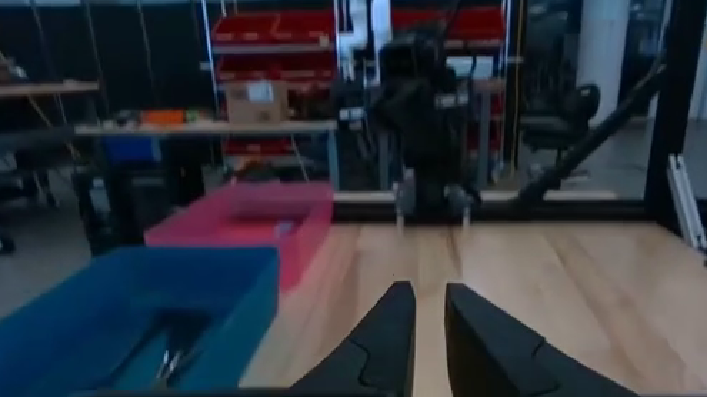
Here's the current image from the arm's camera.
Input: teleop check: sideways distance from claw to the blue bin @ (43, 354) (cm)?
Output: Left by 31.4 centimeters
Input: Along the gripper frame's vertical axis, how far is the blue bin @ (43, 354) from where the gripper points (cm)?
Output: Down by 18.0 centimeters
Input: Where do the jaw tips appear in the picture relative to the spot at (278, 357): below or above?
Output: Above
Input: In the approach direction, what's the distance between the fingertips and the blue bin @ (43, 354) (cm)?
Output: 23.3 centimeters
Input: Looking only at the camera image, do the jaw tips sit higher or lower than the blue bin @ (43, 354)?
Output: Higher
